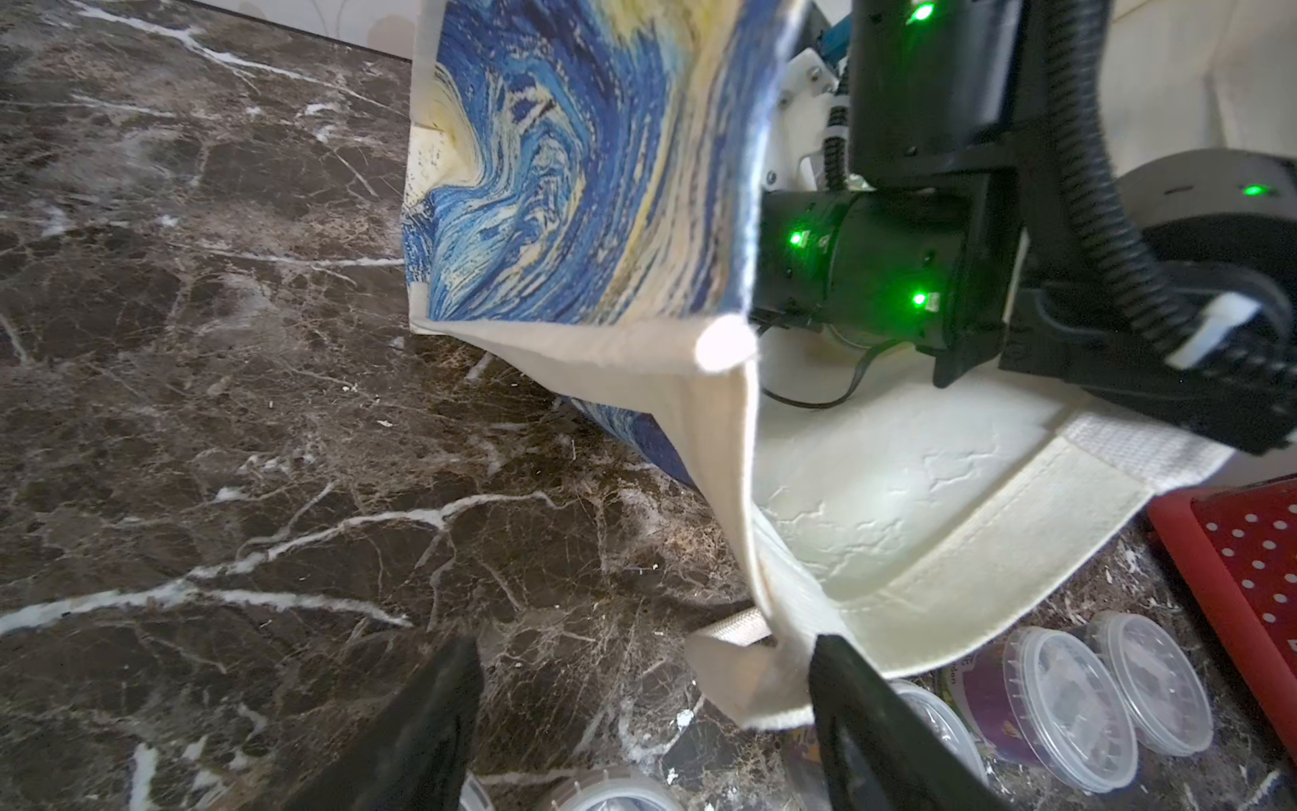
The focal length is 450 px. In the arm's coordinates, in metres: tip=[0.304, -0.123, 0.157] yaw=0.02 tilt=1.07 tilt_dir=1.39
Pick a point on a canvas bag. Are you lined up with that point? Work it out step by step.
Canvas bag: at (592, 119)
Spot straight below the gripper: (538, 689)
Offset right in the image ≈ -0.028 m (as if seen from straight overhead; perspective puts the point's pixel right of the landing spot)
Offset up in the image ≈ 0.108 m
Image right, in the arm's axes = (cos(yaw), sin(yaw)) = (cos(0.02), sin(0.02)) = (1.000, 0.020)
Image up, in the arm's axes = (-sin(yaw), cos(yaw)) = (-0.020, 1.000)
Move = offset right * image right + offset up * image up = -0.028 * (1.000, 0.020) + 0.108 * (-0.020, 1.000) = (-0.030, 0.107) m
Goal = tip + move = (0.304, -0.123) + (-0.030, 0.107) = (0.274, -0.016) m
Length of the move = sqrt((-0.030)^2 + 0.107^2) = 0.111 m
Lined up (within 0.02 m)? 0.111 >= 0.02, so no
